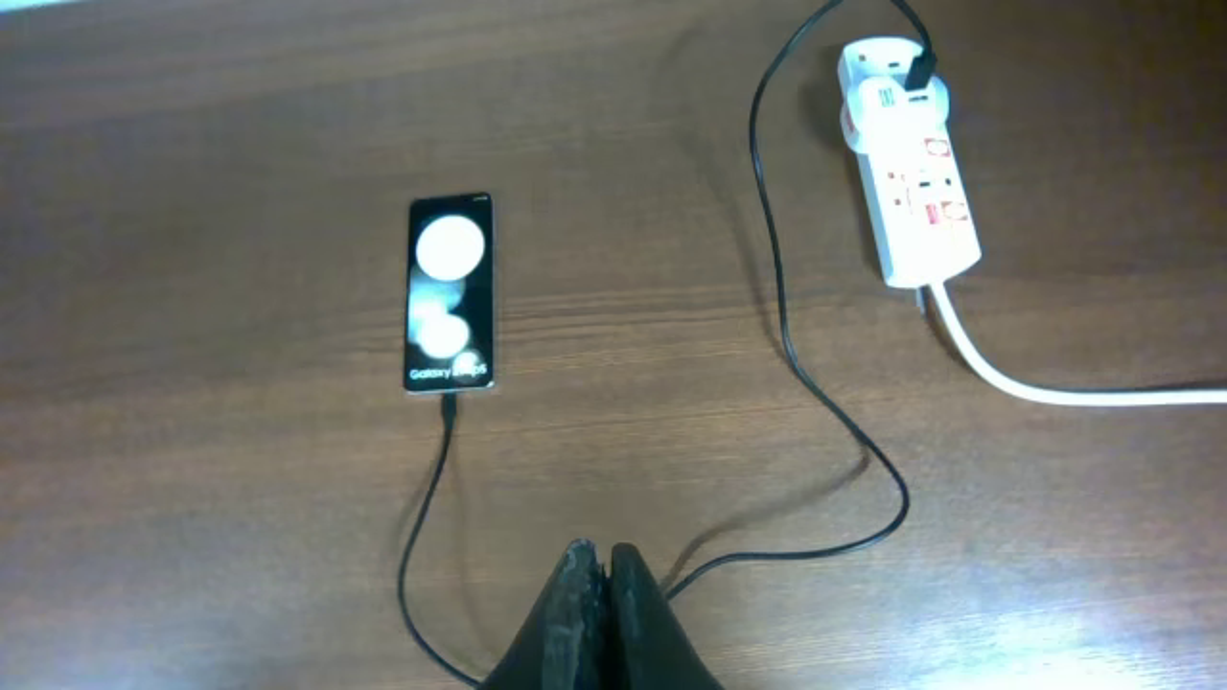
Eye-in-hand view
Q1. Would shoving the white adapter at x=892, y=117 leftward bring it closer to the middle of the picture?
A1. yes

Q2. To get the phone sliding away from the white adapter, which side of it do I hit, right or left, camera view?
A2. right

